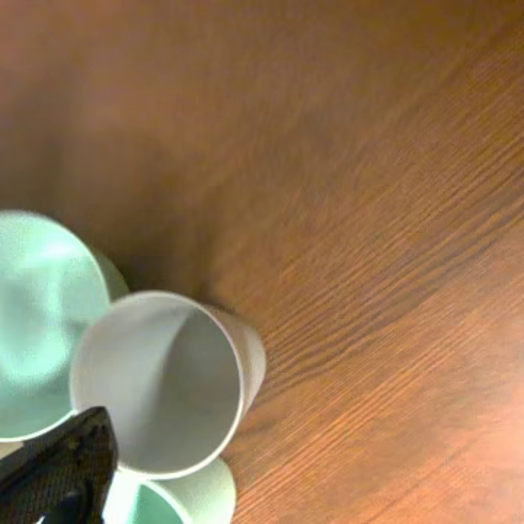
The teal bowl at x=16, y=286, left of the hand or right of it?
Left
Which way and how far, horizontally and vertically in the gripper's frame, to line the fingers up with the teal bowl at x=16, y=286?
19.2 centimetres to the left and 6.5 centimetres down
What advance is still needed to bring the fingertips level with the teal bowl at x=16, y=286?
18.7 centimetres
